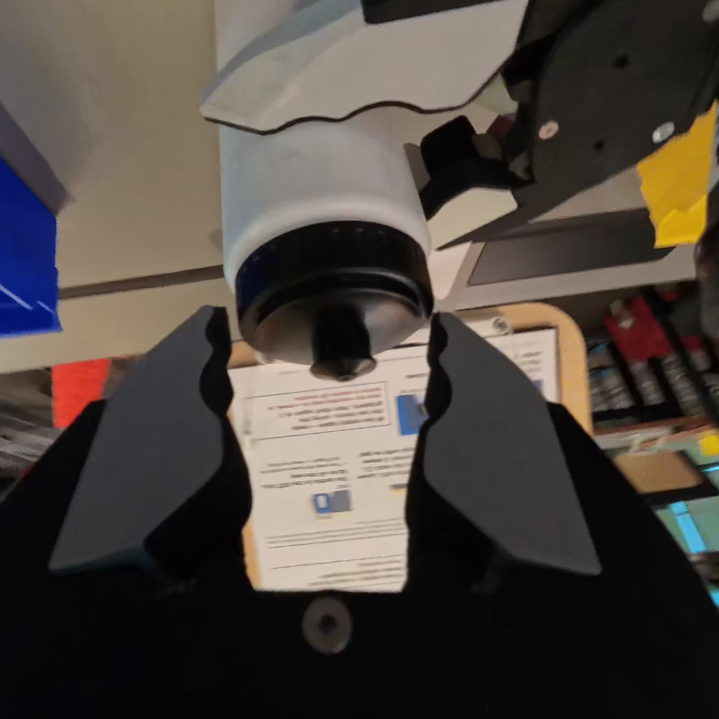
For this image, determine the depth of the bottle at (308,175). Its depth is about 0.113 metres.
How far is the lid at (334,279) from where the picture was taken? 0.110 metres or so.
Check which of the spot at (629,193) and the spot at (592,2) is farther from the camera. The farther one is the spot at (629,193).
What's the distance to the spot at (463,412) from the camera position? 0.089 metres.
What's the depth to the spot at (393,284)? I'd estimate 0.115 metres.
